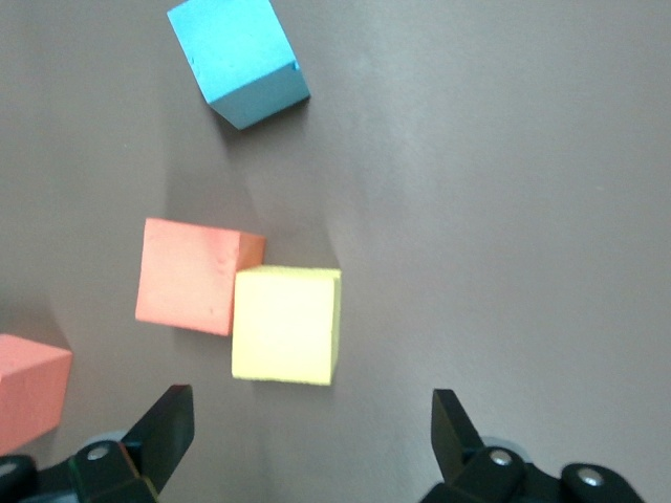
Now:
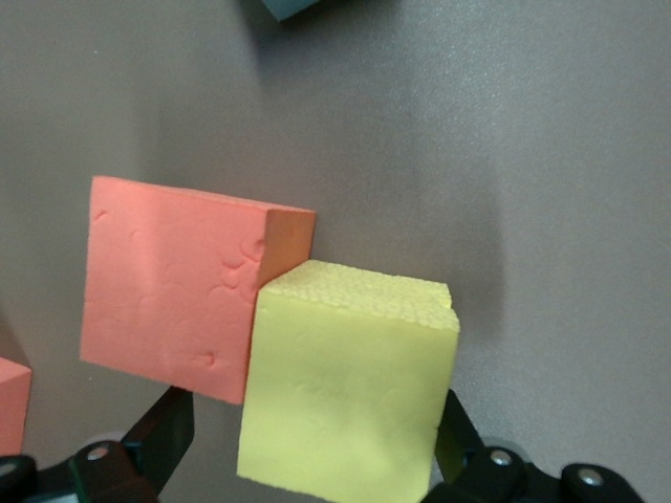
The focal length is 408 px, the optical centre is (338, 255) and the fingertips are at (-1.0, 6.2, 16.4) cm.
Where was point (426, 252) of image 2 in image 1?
[328, 254]
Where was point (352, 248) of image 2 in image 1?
[287, 256]
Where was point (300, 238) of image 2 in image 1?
[257, 251]
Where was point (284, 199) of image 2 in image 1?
[246, 231]
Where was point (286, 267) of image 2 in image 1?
[249, 266]
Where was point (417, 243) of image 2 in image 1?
[323, 250]
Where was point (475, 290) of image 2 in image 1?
[357, 272]
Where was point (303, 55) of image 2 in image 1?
[253, 148]
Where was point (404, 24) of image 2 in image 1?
[309, 132]
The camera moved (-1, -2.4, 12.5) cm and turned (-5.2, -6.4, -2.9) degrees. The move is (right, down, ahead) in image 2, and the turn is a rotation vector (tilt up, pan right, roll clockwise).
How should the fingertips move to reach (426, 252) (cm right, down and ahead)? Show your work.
Match in image 1: (328, 254)
Lens distortion: small
Corrected for the turn = (328, 254) rotated by (5.2, 6.4, 2.9) degrees = (375, 217)
Disparity in x = 375 - 426 = -51 px
Pixels from centre = 375 - 338 = 37 px
Depth = (focal length * move right - pixels from centre * move ahead) / disparity = (408 * (-1) - 37 * 12.5) / (-51) = (-408 - 462.5) / (-51) = -870.5 / (-51) = 17.1 cm
Right of the camera = (x - centre x) * depth / focal length = (426 - 338) * 17.1 / 408 = 3.7 cm
Down from the camera = (y - centre y) * depth / focal length = (252 - 255) * 17.1 / 408 = -0.1 cm
Offset = (right, down, depth) - fingertips = (3.7, -0.1, 17.1) - (-1.0, 6.2, 16.4) = (4.7, -6.3, 0.7) cm
Would closing now pinch that exact spot? no
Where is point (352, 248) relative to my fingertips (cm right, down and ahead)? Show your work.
Match in image 1: (287, 256)
Lens distortion: small
Corrected for the turn = (287, 256) rotated by (5.2, 6.4, 2.9) degrees = (334, 218)
Disparity in y = 218 - 248 = -30 px
Pixels from centre = 218 - 255 = -37 px
Depth = (focal length * move down - pixels from centre * move ahead) / disparity = (408 * (-2.4) - (-37) * 12.5) / (-30) = (-979.2 - (-462.5)) / (-30) = -516.7 / (-30) = 17.2 cm
Right of the camera = (x - centre x) * depth / focal length = (352 - 338) * 17.2 / 408 = 0.6 cm
Down from the camera = (y - centre y) * depth / focal length = (248 - 255) * 17.2 / 408 = -0.3 cm
Offset = (right, down, depth) - fingertips = (0.6, -0.3, 17.2) - (-1.0, 6.2, 16.4) = (1.6, -6.5, 0.8) cm
Would closing now pinch that exact spot? no
